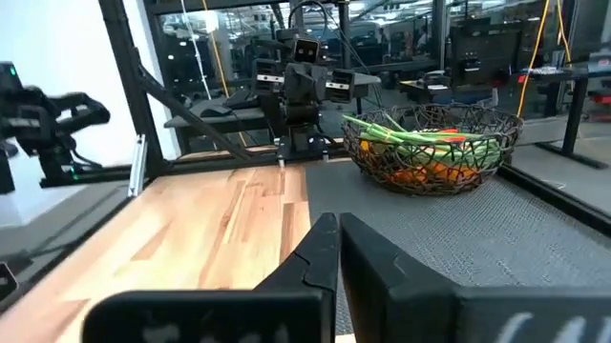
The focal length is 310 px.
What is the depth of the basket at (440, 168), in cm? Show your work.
Actual span: about 26.2 cm
Opposite edges: (348, 152), (512, 147)
Span in the image = sqrt((512 - 348)^2 + (152 - 147)^2) = 164 px
Distance = focal length * actual span / span in the image = 310 * 26.2 / 164 = 49.5 cm
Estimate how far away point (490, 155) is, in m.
0.471
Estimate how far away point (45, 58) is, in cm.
237.7
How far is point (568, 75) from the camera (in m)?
2.265
